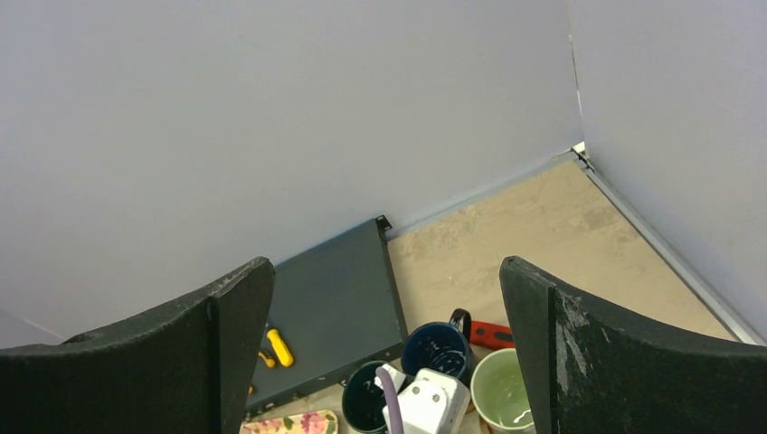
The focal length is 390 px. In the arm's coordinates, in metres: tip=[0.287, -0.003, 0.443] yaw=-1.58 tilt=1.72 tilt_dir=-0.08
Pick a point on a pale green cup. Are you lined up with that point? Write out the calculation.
Pale green cup: pixel (499, 395)
Spot straight below the gripper: below the image
Gap right in the image: about -0.042 m
Gap up in the image: about 0.114 m
Image right, in the arm's axes = (cos(yaw), sin(yaw)) = (cos(-1.58), sin(-1.58)) = (-0.009, -1.000)
Image up, in the arm's axes = (-sin(yaw), cos(yaw)) = (1.000, -0.009)
Move = gap right * image right + gap up * image up = -0.042 * (-0.009, -1.000) + 0.114 * (1.000, -0.009) = (0.114, 0.041) m
Target = tip + move = (0.287, -0.003) + (0.114, 0.041) = (0.401, 0.038) m
Distance to move = sqrt(0.114^2 + 0.041^2) = 0.121 m
Lined up (within 0.02 m)? 0.121 >= 0.02, so no
